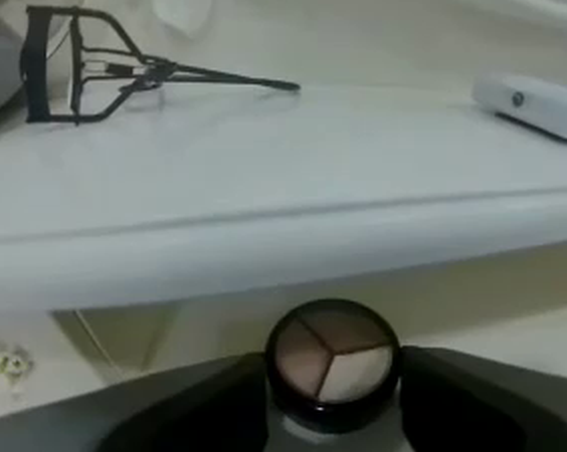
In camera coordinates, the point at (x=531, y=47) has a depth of 11.6cm.
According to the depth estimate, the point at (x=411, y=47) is 12.5cm from the camera.
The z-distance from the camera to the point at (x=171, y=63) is 9.4cm.
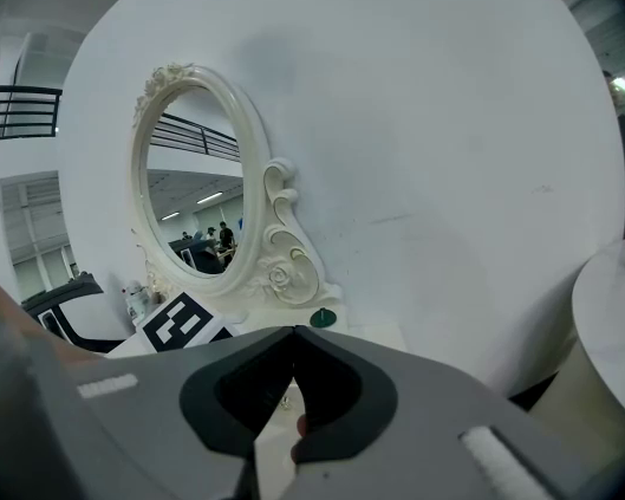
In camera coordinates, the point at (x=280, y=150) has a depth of 34.4cm.
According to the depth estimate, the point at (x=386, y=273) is 38.9cm from the camera.
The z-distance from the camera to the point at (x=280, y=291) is 40.6cm.
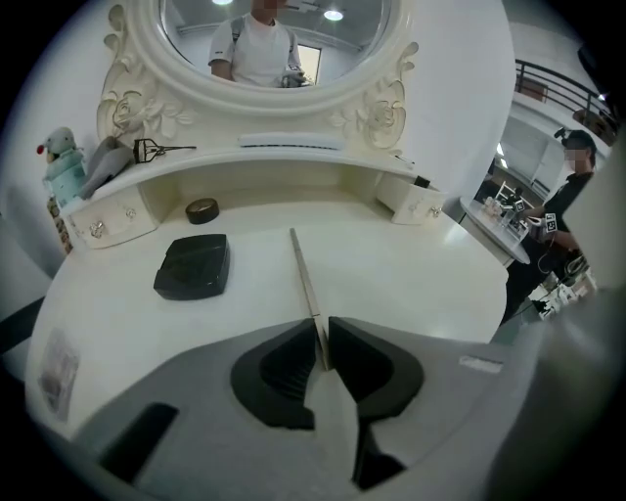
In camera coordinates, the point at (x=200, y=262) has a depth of 11.3cm.
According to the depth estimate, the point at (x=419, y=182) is 21.9cm from the camera.
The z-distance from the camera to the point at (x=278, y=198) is 26.0cm.
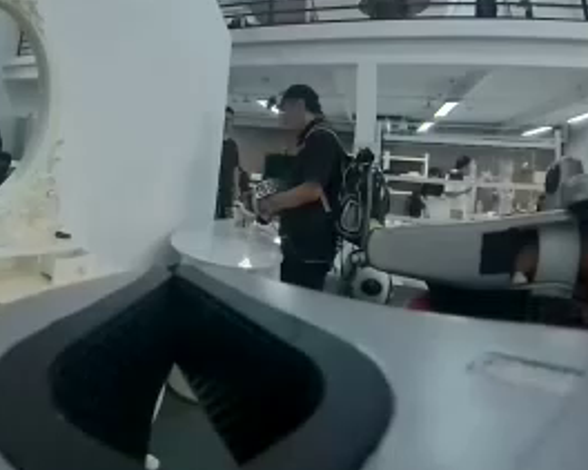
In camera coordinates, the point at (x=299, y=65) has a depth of 386.9cm.
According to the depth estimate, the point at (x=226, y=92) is 220.2cm from the camera.
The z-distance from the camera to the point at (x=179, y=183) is 177.6cm.
